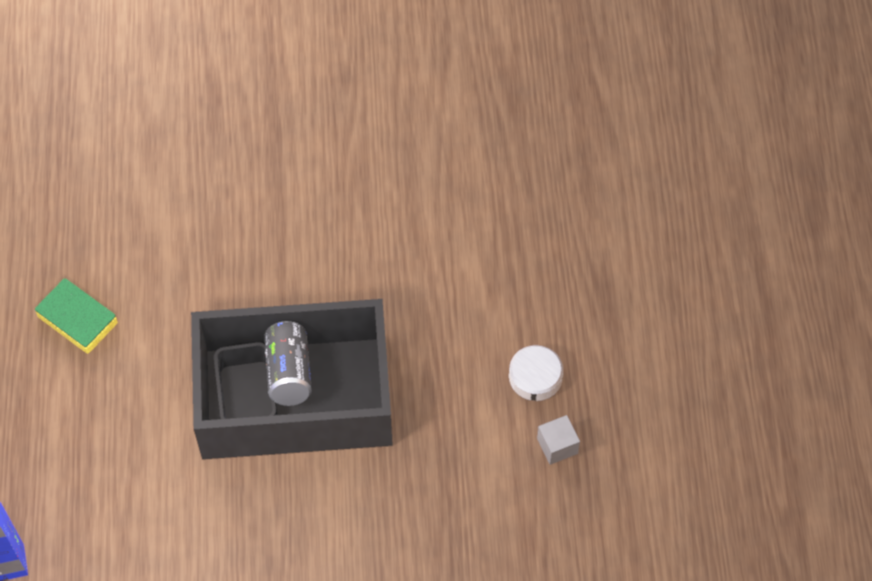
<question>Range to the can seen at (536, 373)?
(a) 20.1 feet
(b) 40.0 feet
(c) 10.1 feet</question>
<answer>(c)</answer>
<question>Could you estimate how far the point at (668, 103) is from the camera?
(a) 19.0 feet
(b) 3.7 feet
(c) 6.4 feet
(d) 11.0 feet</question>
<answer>(d)</answer>
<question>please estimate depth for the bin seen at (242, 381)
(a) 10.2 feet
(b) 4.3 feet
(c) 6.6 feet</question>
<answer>(a)</answer>
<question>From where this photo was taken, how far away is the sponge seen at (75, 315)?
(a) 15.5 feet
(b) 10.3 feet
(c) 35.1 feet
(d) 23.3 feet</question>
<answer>(b)</answer>
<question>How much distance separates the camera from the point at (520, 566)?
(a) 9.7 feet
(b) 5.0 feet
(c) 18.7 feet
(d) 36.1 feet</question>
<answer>(a)</answer>
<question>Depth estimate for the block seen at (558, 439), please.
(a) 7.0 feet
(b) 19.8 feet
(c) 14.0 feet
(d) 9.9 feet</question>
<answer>(d)</answer>
